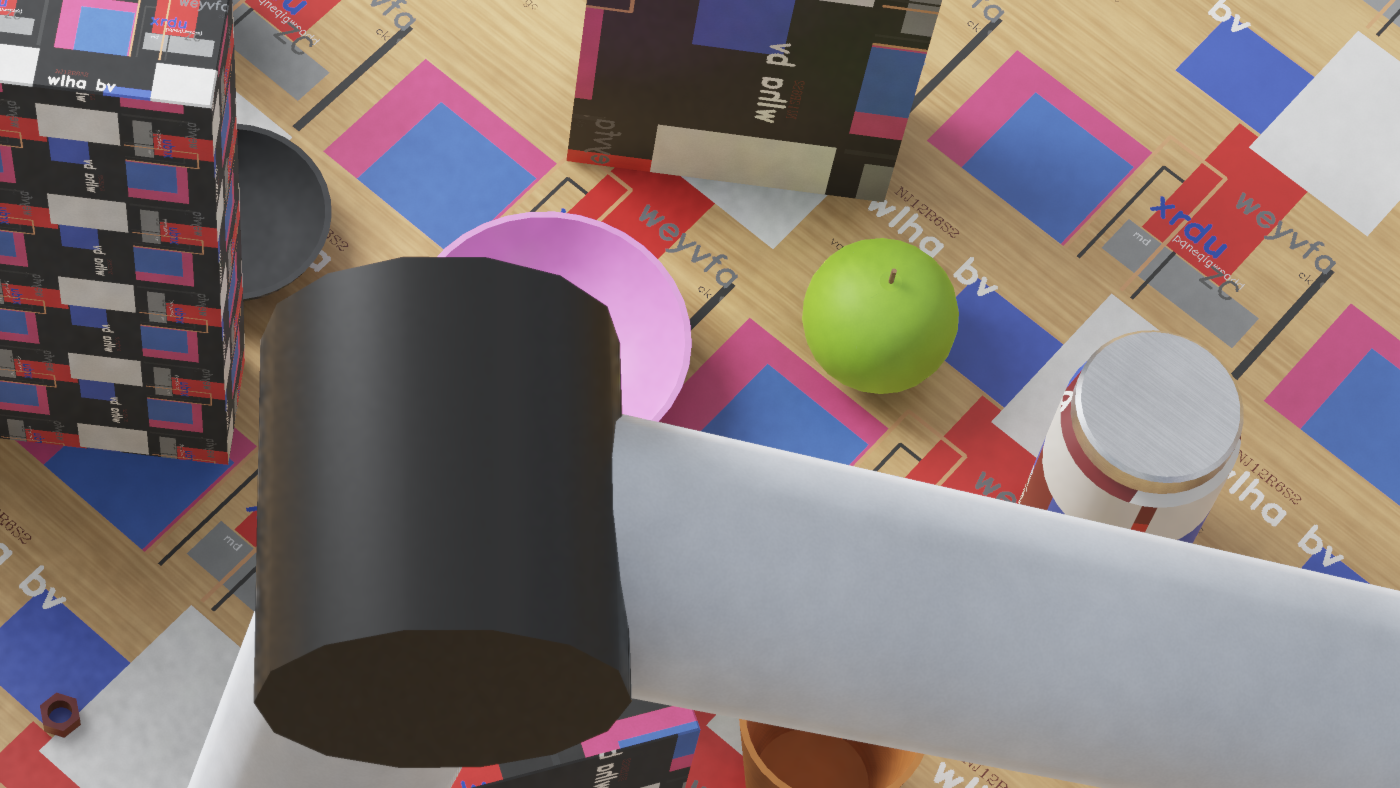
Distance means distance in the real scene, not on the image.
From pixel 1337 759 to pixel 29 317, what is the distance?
70.6 cm

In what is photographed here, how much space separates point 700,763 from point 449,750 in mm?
667

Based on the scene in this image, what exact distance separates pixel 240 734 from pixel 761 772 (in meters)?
0.511

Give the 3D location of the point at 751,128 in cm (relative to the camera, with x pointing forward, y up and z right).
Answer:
(166.4, 12.5, 2.4)

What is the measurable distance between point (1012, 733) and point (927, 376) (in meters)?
0.695

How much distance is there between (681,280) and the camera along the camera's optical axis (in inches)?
66.29

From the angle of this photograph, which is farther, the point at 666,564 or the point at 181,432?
the point at 181,432

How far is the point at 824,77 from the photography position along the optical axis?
1620 mm

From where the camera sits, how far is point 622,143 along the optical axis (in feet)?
5.535

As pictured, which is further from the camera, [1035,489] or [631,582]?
[1035,489]

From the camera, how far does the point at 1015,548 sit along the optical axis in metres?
0.947

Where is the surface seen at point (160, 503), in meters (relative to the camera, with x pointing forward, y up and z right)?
(1.605, -0.050, -0.245)

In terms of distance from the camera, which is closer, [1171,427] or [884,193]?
[1171,427]

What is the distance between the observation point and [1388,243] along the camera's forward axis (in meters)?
1.732

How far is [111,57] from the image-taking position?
134.5 cm

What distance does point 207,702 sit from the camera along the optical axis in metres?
1.564

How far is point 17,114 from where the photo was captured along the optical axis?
1355mm

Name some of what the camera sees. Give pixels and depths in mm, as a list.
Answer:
- nut (60, 703): 1552 mm
